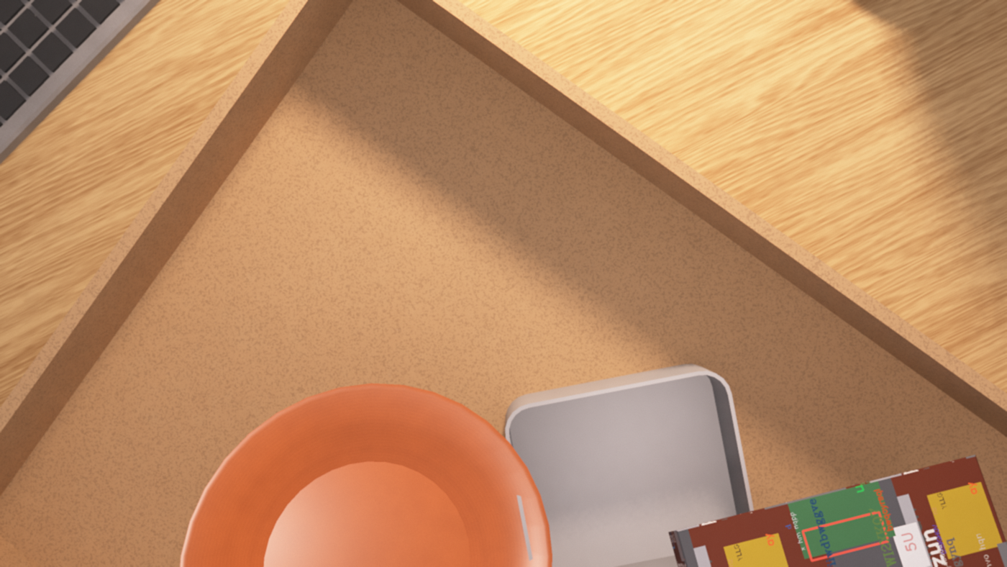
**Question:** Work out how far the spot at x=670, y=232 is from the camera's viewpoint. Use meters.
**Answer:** 0.618

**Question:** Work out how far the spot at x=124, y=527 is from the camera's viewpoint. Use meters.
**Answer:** 0.619

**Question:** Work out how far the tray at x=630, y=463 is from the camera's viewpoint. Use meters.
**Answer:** 0.616

